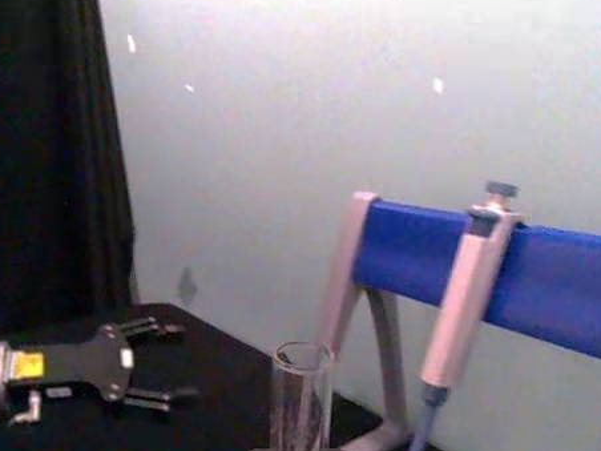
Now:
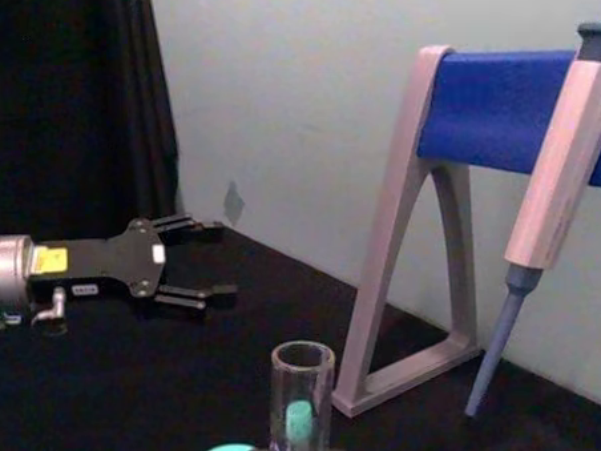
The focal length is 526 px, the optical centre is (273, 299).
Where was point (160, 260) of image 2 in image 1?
[128, 364]
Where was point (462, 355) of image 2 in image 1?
[395, 442]
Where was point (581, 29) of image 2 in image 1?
[470, 213]
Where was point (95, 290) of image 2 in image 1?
[68, 393]
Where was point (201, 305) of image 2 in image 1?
[166, 407]
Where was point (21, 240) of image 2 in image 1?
[2, 347]
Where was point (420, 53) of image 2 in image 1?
[354, 197]
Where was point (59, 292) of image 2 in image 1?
[35, 395]
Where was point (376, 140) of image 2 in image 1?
[319, 247]
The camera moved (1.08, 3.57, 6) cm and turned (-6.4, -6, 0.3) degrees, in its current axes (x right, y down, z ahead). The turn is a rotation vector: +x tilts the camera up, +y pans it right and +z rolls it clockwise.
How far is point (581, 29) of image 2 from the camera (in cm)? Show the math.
Match in image 1: (470, 213)
Lens distortion: small
With the camera's turn undone = (470, 213) rotated by (6.4, 6, -0.3) degrees = (541, 144)
Shift in y = 144 - 29 = 115 px
Pixels from centre = 144 - 299 = -155 px
Depth = (focal length * move down - pixels from centre * move ahead) / shift = (526 * 3.57 - (-155) * 6) / 115 = (1877.82 - (-930)) / 115 = 2807.82 / 115 = 24.4 cm
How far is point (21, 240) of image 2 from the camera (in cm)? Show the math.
Match in image 1: (2, 347)
Lens distortion: small
With the camera's turn undone = (2, 347) rotated by (6.4, 6, -0.3) degrees = (69, 288)
Shift in x = 69 - 21 = 48 px
Pixels from centre = 69 - 273 = -204 px
Depth = (focal length * move right - pixels from centre * move ahead) / shift = (526 * 1.08 - (-204) * 6) / 48 = (568.08 - (-1224)) / 48 = 1792.08 / 48 = 37.3 cm
